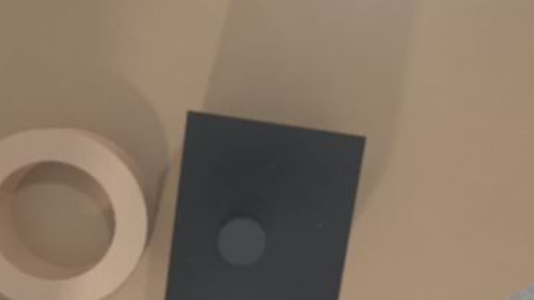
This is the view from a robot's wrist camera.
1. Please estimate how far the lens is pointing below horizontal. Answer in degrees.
85°
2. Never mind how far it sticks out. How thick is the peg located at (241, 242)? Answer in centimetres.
2.5 cm
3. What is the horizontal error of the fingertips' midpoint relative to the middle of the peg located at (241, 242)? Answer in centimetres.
1.5 cm
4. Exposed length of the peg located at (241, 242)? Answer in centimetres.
0.7 cm
